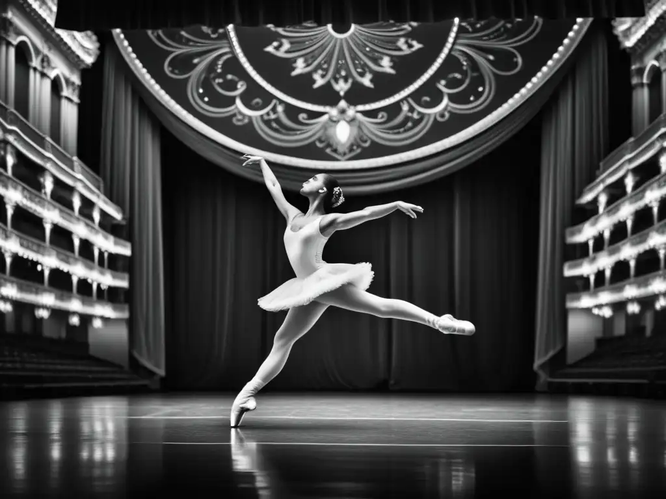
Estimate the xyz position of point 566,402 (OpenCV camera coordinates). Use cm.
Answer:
(186, 122, 691)

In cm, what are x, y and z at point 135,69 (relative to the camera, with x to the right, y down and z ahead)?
(-228, -207, 995)

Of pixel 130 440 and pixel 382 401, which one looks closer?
pixel 130 440

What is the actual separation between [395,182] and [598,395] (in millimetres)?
3466

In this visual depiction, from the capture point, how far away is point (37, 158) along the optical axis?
7.87 m

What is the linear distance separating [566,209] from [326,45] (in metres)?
3.38

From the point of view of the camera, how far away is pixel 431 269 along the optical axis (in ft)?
36.7

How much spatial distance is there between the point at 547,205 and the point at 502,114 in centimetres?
125

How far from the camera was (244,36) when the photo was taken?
1009 cm

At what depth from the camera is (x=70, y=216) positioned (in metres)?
8.56

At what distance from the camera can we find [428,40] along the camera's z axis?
1000cm

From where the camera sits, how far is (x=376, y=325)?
11.2 m

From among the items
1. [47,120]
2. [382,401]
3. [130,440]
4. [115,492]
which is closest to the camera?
[115,492]

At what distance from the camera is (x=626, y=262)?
941cm

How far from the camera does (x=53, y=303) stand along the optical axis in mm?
8195

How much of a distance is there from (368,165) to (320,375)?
278 cm

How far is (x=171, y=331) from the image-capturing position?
11.1 meters

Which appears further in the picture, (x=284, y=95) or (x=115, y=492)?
(x=284, y=95)

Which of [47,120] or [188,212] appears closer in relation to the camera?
[47,120]

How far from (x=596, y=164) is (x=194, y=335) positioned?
5363 mm

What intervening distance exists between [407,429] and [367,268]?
75 cm

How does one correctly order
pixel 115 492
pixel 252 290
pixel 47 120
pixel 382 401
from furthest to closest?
pixel 252 290, pixel 47 120, pixel 382 401, pixel 115 492

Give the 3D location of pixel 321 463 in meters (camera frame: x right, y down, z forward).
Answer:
(-0.03, 0.59, 2.39)
